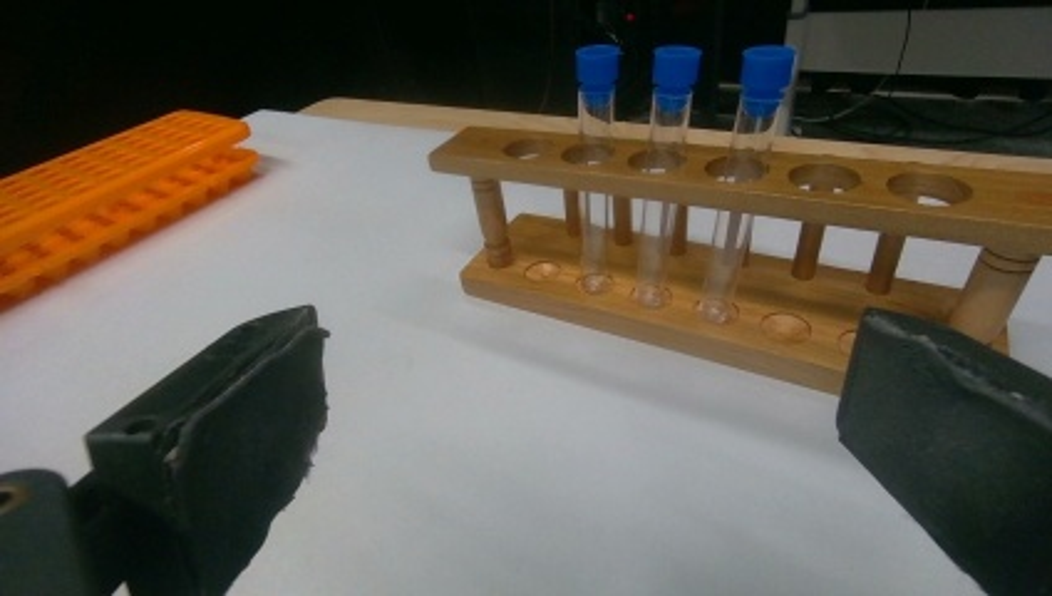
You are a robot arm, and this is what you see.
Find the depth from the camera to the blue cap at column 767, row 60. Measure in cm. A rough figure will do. Estimated at 17 centimetres.
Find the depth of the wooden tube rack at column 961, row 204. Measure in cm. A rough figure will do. Estimated at 16 centimetres.
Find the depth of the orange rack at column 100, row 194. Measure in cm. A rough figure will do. Estimated at 39 centimetres.
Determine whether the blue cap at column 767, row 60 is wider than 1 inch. no
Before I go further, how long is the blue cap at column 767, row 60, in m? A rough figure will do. That's around 0.02 metres.
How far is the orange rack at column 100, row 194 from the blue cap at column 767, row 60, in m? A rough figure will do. Looks like 0.44 metres.
